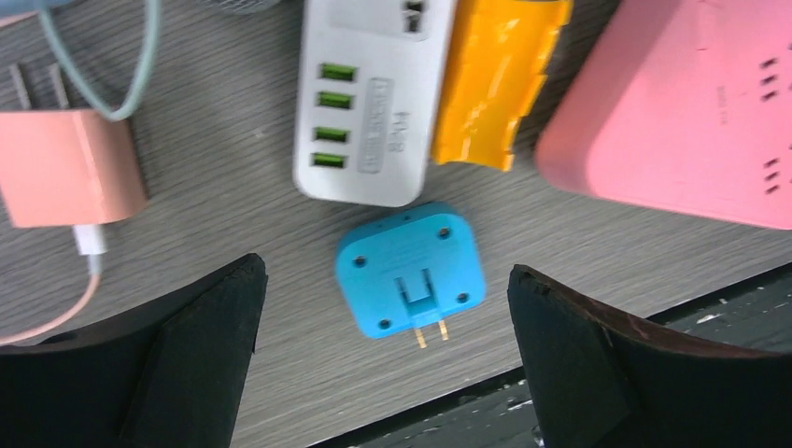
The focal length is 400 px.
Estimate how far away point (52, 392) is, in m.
0.056
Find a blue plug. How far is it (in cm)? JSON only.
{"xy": [408, 265], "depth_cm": 18.6}
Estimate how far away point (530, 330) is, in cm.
12.7
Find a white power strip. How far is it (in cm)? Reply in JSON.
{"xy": [374, 41], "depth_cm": 13.8}
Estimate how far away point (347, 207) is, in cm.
19.0
